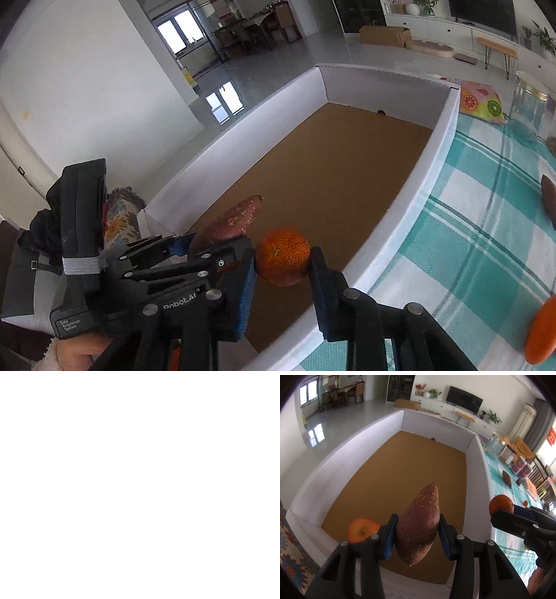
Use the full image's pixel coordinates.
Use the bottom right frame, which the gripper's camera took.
- I'd like the distance from the camera to the white-walled box at [336, 460]. (in centimetres) Format: JSON
- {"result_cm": 15.9}
- Looking at the reddish-brown sweet potato at [418, 523], how wide is it in centimetres? Format: JSON
- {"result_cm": 3.8}
- Is it the orange-red fruit at [361, 530] or the reddish-brown sweet potato at [418, 523] that's closer to the camera? Format: JSON
- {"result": "reddish-brown sweet potato"}
